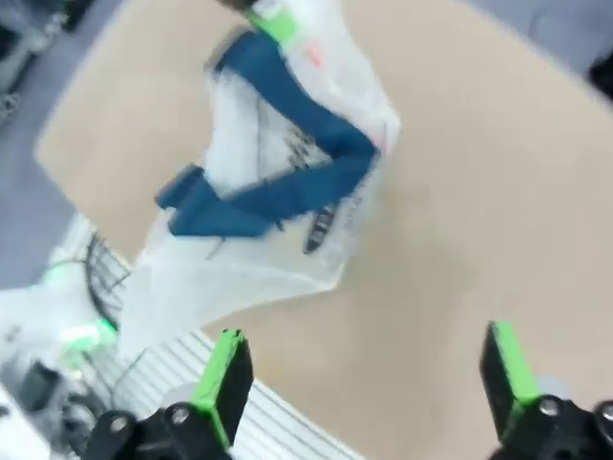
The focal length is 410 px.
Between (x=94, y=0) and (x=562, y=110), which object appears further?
(x=94, y=0)

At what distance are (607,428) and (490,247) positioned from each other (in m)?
0.365

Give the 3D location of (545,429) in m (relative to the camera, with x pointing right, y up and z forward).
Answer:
(0.052, -0.044, 0.073)

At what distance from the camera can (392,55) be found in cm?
42.2

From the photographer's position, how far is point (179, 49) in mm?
516

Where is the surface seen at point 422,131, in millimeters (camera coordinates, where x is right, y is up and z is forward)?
(122, 104, 416)

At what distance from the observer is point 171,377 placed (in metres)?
0.656

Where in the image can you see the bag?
(287, 174)

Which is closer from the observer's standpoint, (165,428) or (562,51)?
(165,428)

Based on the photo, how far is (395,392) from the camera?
0.434 m

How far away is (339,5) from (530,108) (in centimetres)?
24.8

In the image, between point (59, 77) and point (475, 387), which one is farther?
point (59, 77)

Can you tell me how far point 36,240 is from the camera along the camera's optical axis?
6.094 ft

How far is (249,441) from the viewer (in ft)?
1.855

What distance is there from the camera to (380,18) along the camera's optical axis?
1.403 feet

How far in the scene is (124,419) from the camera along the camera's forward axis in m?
0.088

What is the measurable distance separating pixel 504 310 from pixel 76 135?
0.656 metres

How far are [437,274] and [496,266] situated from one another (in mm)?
65
